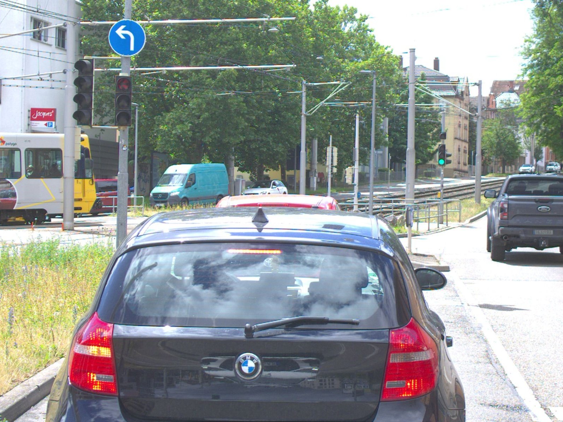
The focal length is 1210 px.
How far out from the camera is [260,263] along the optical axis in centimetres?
464

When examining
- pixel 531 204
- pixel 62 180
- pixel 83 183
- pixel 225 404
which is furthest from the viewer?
pixel 62 180

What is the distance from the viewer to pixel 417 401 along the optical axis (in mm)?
4887

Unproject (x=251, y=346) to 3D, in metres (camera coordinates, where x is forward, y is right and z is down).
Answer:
(4.38, -0.11, 0.49)

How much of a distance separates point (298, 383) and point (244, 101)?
66.5m

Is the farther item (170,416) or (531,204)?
(531,204)

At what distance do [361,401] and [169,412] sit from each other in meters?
0.70

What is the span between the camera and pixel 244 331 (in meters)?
4.31

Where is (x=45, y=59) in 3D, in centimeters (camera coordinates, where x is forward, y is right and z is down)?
(6955, -1362, -868)

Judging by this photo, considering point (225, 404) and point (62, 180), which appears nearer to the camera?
point (225, 404)

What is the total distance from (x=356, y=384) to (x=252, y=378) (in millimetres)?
379

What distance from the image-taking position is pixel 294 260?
464 centimetres

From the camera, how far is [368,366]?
4.46 metres

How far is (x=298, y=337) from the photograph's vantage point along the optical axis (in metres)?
4.39

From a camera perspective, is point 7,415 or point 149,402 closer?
point 149,402

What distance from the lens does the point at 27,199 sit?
44452 mm

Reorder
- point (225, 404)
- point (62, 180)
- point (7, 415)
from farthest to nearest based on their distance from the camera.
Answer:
point (62, 180), point (7, 415), point (225, 404)

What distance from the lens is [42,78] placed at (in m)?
69.1

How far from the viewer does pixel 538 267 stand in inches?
948

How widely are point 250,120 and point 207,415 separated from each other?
6821 cm

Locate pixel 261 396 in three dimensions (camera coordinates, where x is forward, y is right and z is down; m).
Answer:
(4.36, -0.07, 0.67)

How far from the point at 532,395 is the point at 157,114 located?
65278 millimetres

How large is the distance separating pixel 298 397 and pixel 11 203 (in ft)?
134
